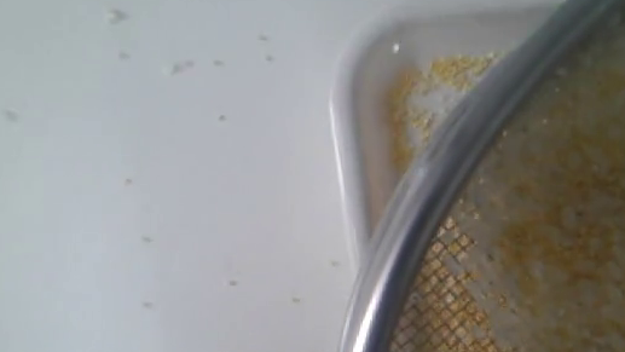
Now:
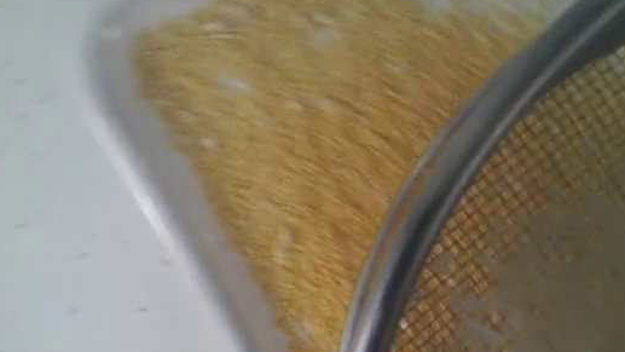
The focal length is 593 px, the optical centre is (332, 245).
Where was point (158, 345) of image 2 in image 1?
[296, 338]
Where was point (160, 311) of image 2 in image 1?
[307, 306]
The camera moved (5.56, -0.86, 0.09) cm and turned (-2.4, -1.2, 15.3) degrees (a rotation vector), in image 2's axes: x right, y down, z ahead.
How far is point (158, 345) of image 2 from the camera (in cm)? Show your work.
In image 1: (296, 338)
Lens distortion: small
Corrected for the turn = (296, 338) rotated by (2.4, 1.2, -15.3) degrees = (331, 317)
Parallax in x = 331 - 158 = 173 px
Pixels from centre = 331 - 332 = -1 px
Depth = (focal length * move right - pixels from centre * move ahead) / parallax = (593 * 5.56 - (-1) * 0.09) / 173 = (3297.08 - (-0.09)) / 173 = 3297.17 / 173 = 19.1 cm
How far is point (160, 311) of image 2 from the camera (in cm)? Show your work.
In image 1: (307, 306)
Lens distortion: small
Corrected for the turn = (307, 306) rotated by (2.4, 1.2, -15.3) degrees = (333, 284)
Parallax in x = 333 - 160 = 173 px
Pixels from centre = 333 - 332 = 1 px
Depth = (focal length * move right - pixels from centre * move ahead) / parallax = (593 * 5.56 - 1 * 0.09) / 173 = (3297.08 - 0.09) / 173 = 3296.99 / 173 = 19.1 cm
